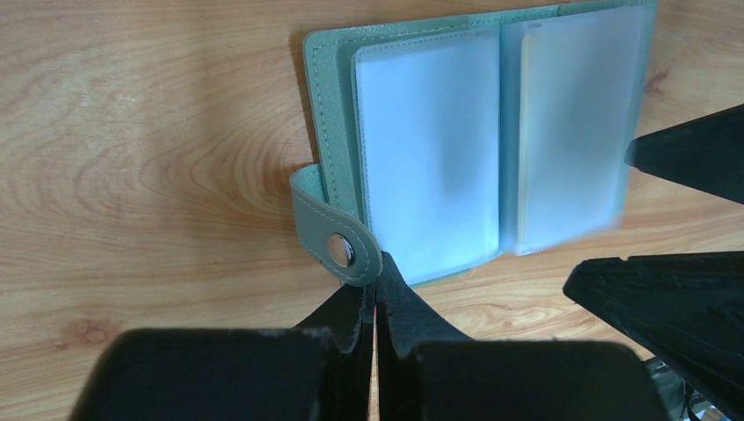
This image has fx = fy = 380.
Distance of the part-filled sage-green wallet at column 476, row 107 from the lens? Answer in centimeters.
13.9 cm or so.
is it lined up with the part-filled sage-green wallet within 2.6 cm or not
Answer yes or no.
no
